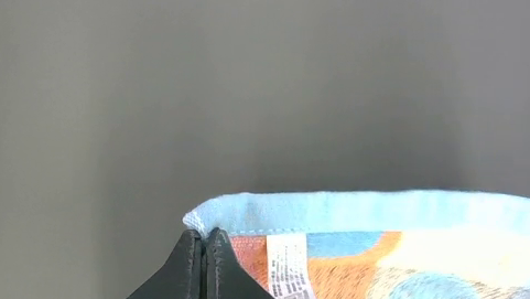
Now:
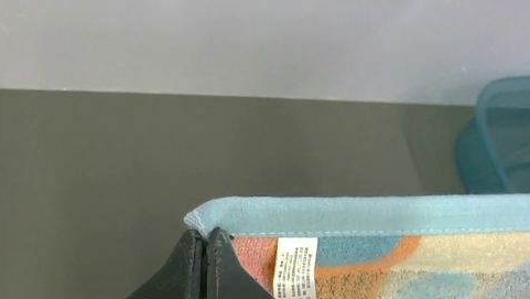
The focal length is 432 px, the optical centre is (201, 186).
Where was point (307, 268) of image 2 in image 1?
moved
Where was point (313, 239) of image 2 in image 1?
moved
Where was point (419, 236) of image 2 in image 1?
moved
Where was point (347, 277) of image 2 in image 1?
moved
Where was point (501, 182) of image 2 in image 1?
out of view
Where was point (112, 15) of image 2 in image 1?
out of view
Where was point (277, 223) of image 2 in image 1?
moved
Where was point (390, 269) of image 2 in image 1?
moved
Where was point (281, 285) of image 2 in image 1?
moved
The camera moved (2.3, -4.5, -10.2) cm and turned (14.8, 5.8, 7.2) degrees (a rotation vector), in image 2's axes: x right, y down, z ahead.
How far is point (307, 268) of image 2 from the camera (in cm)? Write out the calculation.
Match in image 1: it moved, so can't triangulate
Depth by eye ≈ 16.8 cm
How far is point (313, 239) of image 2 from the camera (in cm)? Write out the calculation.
Match in image 1: it moved, so can't triangulate
Depth by eye ≈ 16.4 cm
